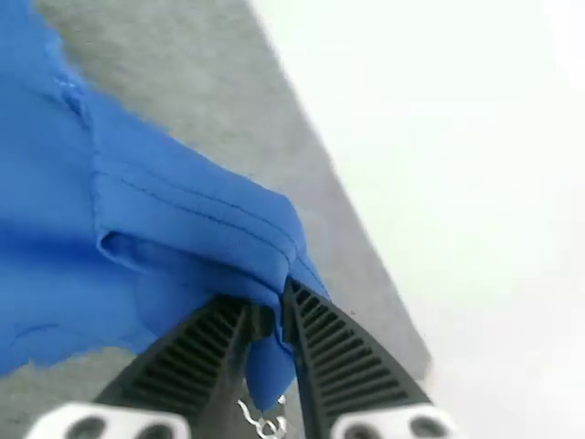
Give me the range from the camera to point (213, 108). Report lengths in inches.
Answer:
16.4 in
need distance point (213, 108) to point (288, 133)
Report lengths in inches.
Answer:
4.0 in
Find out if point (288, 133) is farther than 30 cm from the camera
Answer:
Yes
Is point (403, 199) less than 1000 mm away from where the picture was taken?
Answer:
Yes
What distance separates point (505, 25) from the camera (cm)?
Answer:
35.6 cm
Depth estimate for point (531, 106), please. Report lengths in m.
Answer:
0.383 m
